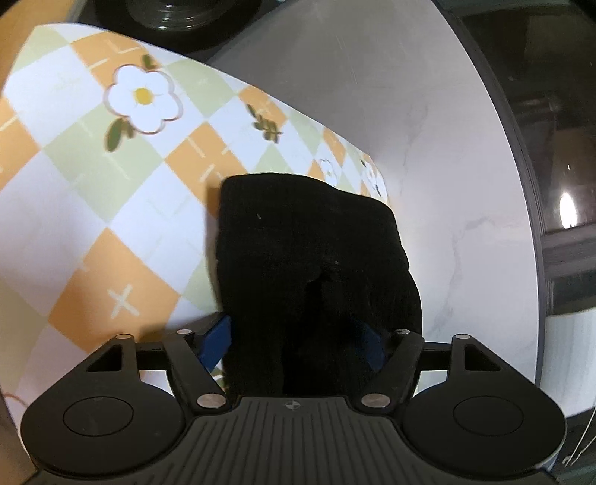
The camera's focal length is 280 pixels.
the point at (86, 259) camera depth (cm): 10.2
the point at (113, 272) camera depth (cm): 11.3
the point at (300, 67) camera depth (cm): 65.3
the point at (141, 57) camera depth (cm): 13.2
the point at (212, 278) camera depth (cm): 16.2
the point at (474, 310) camera depth (cm): 47.6
the point at (176, 160) distance to camera (cm): 15.4
true distance the point at (176, 160) to the point at (86, 259) (cm): 8.2
